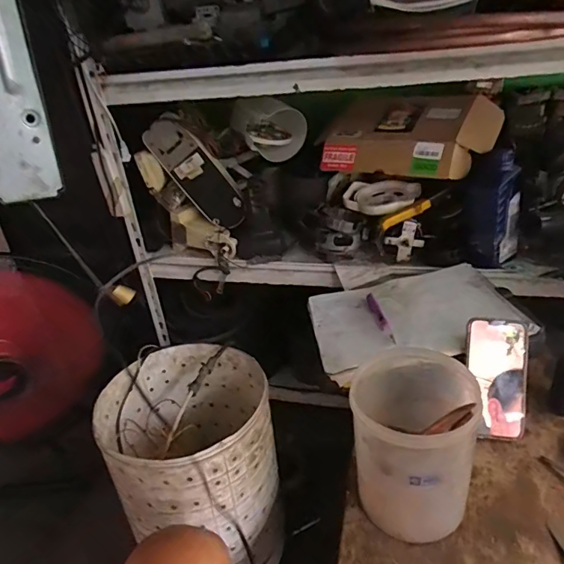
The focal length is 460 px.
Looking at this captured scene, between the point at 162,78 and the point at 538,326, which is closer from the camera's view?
the point at 538,326

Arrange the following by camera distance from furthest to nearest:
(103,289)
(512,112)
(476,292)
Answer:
(512,112), (476,292), (103,289)

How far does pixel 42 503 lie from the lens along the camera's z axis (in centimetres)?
109.0

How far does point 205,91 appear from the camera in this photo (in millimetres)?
798

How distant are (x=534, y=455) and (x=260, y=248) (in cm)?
64.2

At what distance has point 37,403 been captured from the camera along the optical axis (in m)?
1.00

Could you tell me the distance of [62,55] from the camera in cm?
77.5

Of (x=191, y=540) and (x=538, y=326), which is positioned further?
(x=538, y=326)

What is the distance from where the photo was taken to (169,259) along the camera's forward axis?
1021mm

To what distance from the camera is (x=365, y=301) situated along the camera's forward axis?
82.3cm

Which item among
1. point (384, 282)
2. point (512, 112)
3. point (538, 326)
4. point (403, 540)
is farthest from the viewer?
point (512, 112)

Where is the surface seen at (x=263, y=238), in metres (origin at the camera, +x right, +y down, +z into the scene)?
(-0.040, -0.096, 1.009)

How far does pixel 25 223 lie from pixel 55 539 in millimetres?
766

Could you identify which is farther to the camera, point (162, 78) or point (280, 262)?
point (280, 262)

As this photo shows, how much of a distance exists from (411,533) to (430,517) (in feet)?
0.10

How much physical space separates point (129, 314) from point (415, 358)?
2.465ft

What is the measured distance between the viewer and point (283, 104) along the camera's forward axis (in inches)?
39.60

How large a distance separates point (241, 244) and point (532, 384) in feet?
1.98

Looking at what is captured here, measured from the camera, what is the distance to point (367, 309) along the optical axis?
0.80 m

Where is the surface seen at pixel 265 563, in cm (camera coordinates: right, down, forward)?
(-2.7, 45.4, 73.8)

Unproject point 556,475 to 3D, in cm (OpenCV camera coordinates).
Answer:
(34.7, 24.4, 57.8)

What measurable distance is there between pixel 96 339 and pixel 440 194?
778 mm

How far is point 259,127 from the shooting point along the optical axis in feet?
3.48
